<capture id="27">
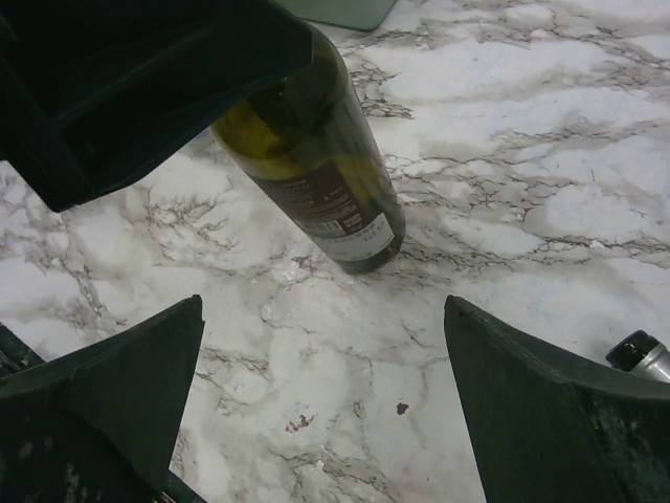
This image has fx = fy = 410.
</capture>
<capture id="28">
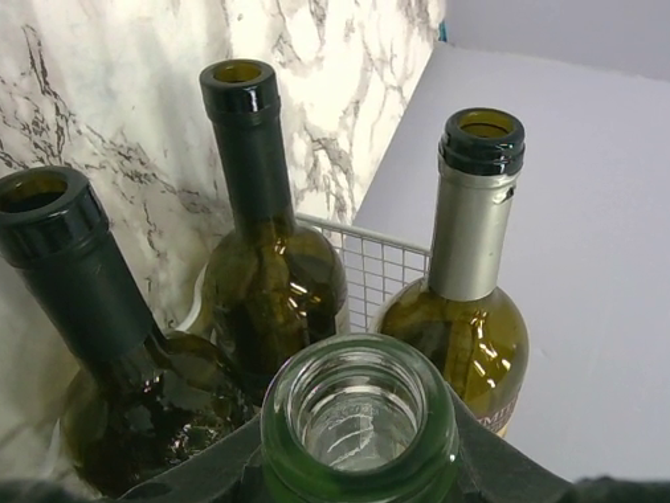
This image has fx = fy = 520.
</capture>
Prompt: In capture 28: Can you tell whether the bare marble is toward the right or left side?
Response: left

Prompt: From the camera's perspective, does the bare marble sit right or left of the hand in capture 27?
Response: right

